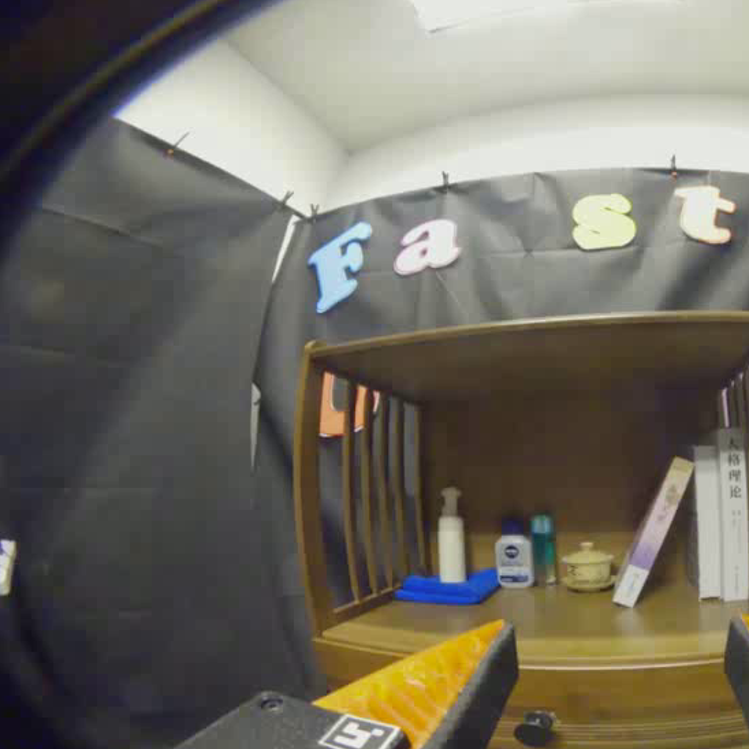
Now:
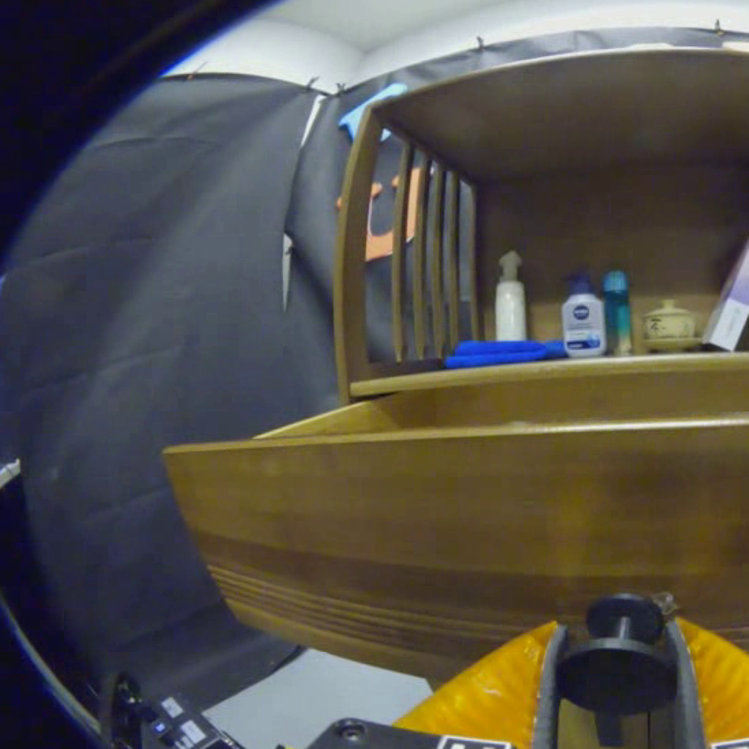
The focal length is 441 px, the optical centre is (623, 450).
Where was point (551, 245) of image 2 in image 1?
[488, 469]
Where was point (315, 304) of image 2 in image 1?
[278, 463]
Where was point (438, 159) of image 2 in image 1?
[379, 391]
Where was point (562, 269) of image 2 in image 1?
[496, 500]
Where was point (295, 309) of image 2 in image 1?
[262, 467]
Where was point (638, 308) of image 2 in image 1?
[563, 544]
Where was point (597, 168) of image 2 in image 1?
[528, 397]
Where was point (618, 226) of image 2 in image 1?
[545, 461]
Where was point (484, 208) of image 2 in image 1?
[427, 428]
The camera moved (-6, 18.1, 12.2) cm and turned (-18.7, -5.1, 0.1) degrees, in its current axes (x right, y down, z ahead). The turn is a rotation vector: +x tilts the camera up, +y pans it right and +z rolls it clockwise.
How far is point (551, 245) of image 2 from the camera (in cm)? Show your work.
In image 1: (488, 469)
Lens distortion: too large to triangulate
Estimated depth ≈ 62.0 cm
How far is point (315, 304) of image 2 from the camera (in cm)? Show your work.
In image 1: (278, 463)
Lens distortion: too large to triangulate
Estimated depth ≈ 93.4 cm
